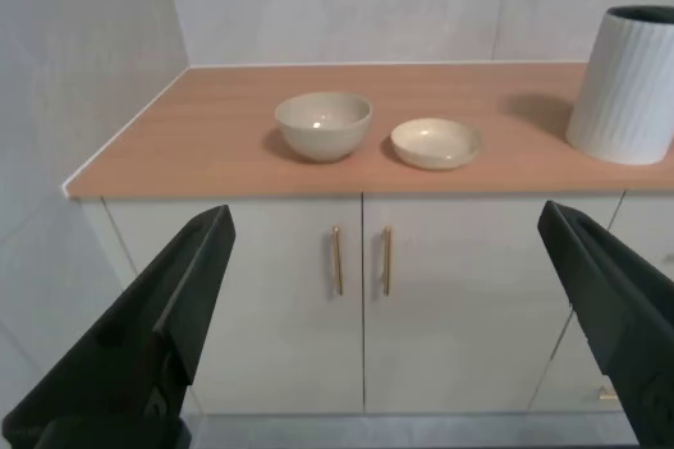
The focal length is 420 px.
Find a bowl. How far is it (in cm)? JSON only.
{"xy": [324, 134], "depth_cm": 56.1}
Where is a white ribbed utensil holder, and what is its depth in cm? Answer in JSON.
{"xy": [656, 42], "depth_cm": 51.9}
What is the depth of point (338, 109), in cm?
67.3
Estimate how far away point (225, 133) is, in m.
0.707
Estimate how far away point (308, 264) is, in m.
0.700
